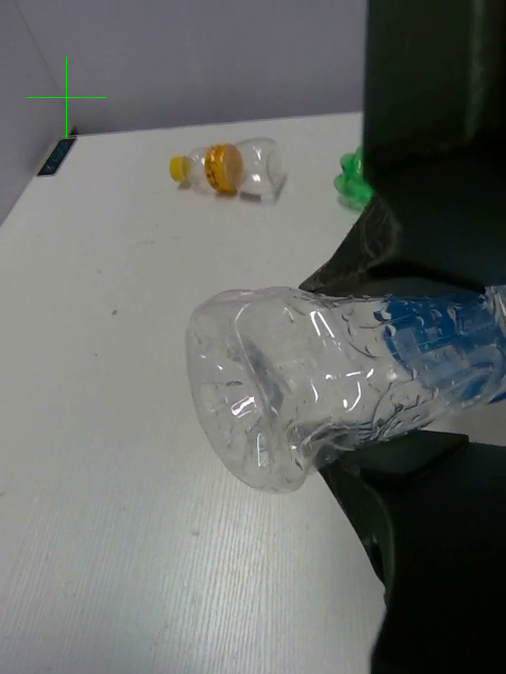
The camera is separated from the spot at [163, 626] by 11.1 inches.
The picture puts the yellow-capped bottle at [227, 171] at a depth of 20.4 inches.
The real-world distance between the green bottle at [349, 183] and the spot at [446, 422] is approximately 11.4 inches.
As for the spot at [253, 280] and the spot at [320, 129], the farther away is the spot at [320, 129].
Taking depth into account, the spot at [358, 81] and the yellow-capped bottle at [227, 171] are 12.3 inches apart.
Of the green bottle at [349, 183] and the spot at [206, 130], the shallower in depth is the green bottle at [349, 183].
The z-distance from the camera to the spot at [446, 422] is 13.5 inches.
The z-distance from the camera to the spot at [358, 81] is 25.6 inches.
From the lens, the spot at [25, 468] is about 14.2 inches away.
